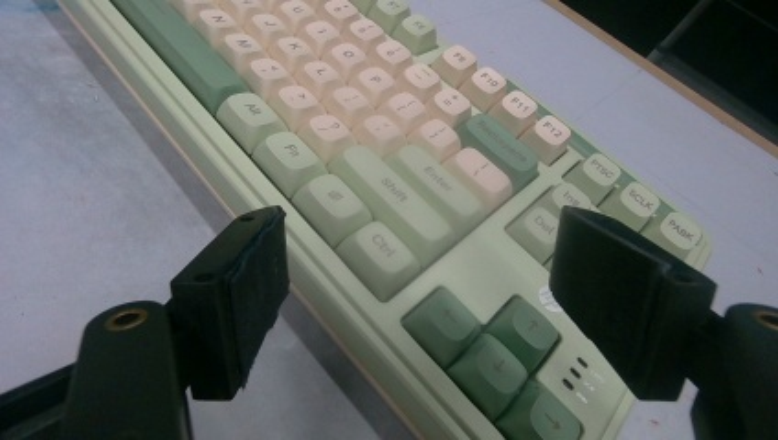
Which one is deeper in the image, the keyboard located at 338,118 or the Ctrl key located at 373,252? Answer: keyboard
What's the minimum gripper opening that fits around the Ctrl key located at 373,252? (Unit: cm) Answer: 2
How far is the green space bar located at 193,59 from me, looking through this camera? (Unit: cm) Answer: 15
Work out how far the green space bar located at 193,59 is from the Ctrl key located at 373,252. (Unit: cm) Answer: 10
